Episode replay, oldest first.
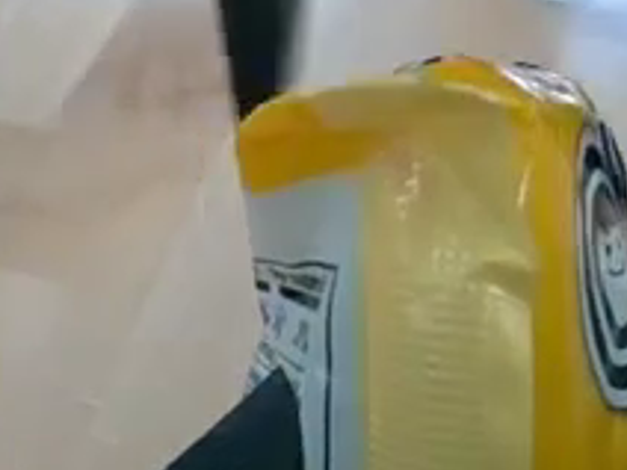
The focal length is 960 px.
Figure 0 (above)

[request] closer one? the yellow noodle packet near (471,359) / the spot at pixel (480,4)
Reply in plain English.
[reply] That would be the yellow noodle packet near (471,359).
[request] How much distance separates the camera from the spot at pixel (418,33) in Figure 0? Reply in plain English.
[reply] Its depth is about 32.4 centimeters.
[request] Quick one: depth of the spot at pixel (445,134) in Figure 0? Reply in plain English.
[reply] Maybe 7.8 centimeters.
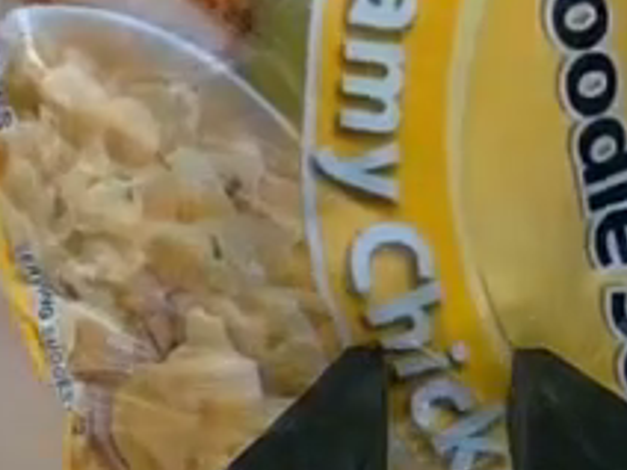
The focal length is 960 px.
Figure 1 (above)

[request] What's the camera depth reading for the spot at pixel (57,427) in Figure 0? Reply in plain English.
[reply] Roughly 22.4 centimeters from the viewpoint.
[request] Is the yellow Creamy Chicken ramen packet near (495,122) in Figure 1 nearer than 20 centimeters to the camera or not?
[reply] Yes
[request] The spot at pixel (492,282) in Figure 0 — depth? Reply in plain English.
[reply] The spot at pixel (492,282) in Figure 0 sits about 7.5 centimeters away.
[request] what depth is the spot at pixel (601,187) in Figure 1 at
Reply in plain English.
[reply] Approximately 11.5 centimeters.
